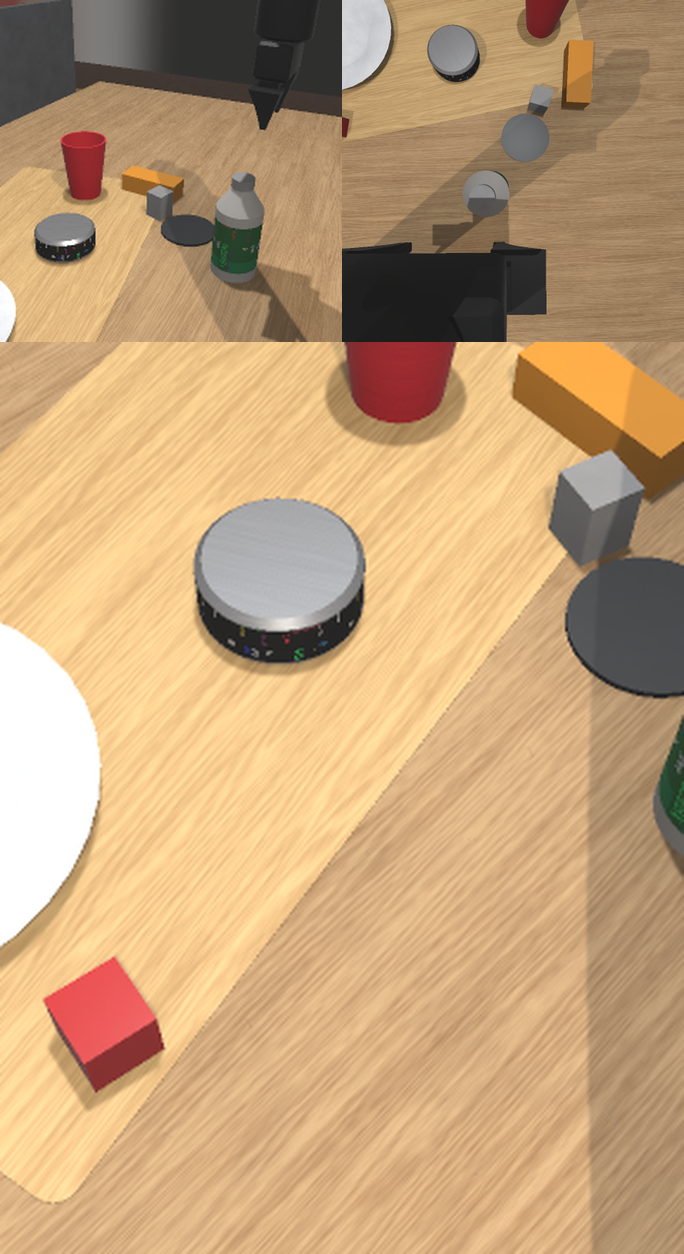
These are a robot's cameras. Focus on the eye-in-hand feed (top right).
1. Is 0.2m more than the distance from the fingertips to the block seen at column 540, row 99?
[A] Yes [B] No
B
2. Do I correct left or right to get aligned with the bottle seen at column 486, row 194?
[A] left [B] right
B
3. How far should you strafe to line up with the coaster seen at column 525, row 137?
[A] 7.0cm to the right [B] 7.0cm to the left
A
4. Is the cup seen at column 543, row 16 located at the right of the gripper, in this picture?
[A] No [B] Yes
B
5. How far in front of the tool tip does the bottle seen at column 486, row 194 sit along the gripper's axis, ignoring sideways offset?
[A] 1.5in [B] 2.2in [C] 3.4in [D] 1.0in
C
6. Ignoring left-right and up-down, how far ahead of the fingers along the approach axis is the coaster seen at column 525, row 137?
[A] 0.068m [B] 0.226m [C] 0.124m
B
